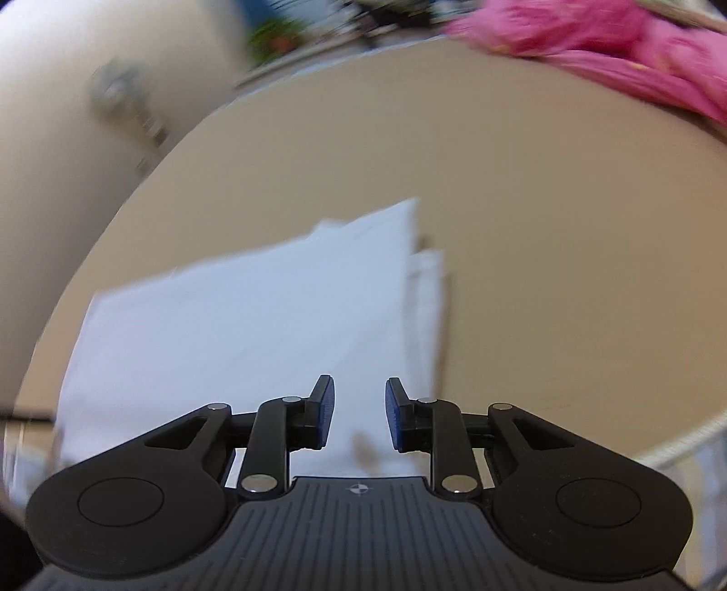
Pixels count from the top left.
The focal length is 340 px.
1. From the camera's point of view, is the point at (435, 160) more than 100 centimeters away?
nope
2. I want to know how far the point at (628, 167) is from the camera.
33.5 centimeters
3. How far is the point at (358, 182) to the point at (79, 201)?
204.5 centimeters
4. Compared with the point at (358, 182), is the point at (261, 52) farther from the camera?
yep
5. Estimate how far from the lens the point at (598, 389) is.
19.3 centimeters
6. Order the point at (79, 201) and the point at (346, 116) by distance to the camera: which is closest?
the point at (346, 116)
